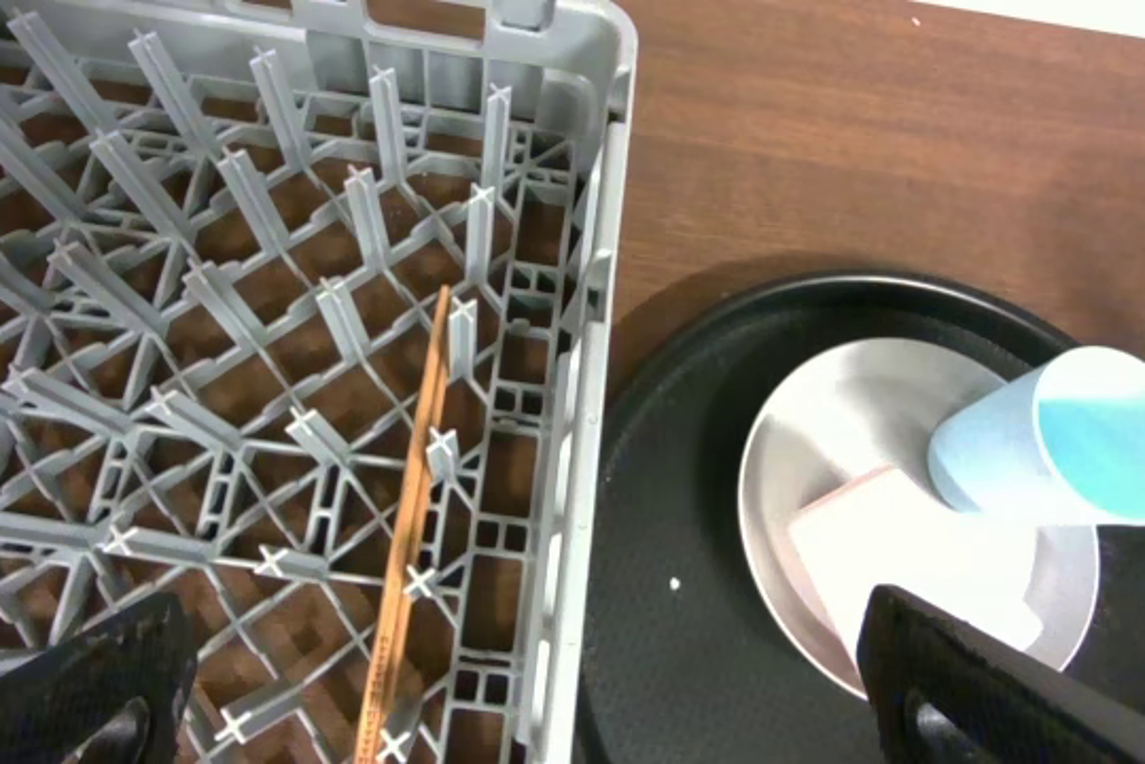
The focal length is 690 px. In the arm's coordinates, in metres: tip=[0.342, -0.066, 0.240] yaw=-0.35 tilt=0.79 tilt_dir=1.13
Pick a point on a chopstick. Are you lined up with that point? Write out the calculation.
Chopstick: pixel (410, 521)
Spot straight below the gripper: (482, 620)
Error right in the image ≈ -0.035 m
Error up in the image ≈ 0.043 m
Image right, in the arm's axes = (cos(yaw), sin(yaw)) = (cos(-0.35), sin(-0.35)) = (0.939, -0.343)
Image up, in the arm's axes = (-sin(yaw), cos(yaw)) = (0.343, 0.939)
Move = error right × image right + error up × image up = -0.035 × (0.939, -0.343) + 0.043 × (0.343, 0.939) = (-0.018, 0.052) m
Goal = tip + move = (0.342, -0.066) + (-0.018, 0.052) = (0.324, -0.014) m
Distance to move = √((-0.018)² + 0.052²) = 0.055 m
Lined up (within 0.02 m)? 0.055 ≥ 0.02, so no
